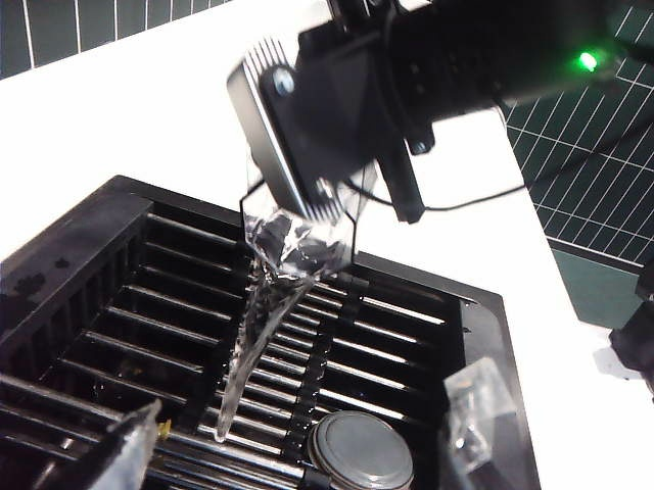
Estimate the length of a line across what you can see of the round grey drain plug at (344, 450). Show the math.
Actual span ≈ 7.9 cm
Edges: (308, 450), (409, 450)
Apparent span = 409 - 308 = 101 px
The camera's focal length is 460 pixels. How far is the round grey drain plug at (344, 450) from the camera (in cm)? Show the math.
Depth = focal length · actual span / apparent span = 460 · 7.9 / 101 = 36.0 cm
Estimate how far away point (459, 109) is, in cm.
22.6
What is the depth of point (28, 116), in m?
0.469
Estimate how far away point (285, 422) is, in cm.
36.5
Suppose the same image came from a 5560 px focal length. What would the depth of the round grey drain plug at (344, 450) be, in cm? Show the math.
Depth = focal length · actual span / apparent span = 5560 · 7.9 / 101 = 434.9 cm
